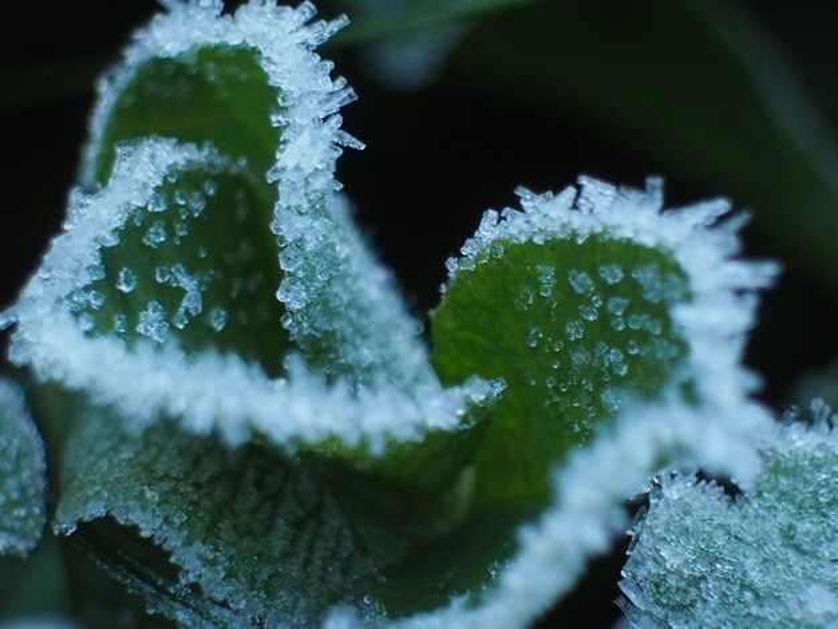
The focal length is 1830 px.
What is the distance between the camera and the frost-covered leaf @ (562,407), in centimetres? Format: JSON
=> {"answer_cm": 5.2}
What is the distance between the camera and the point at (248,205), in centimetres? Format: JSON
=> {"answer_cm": 5.9}
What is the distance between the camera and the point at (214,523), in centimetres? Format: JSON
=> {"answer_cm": 5.3}
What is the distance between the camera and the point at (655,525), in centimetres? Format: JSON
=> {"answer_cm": 5.3}
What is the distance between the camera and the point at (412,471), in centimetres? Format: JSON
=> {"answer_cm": 5.4}
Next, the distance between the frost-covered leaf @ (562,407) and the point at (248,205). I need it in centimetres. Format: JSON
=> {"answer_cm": 1.3}
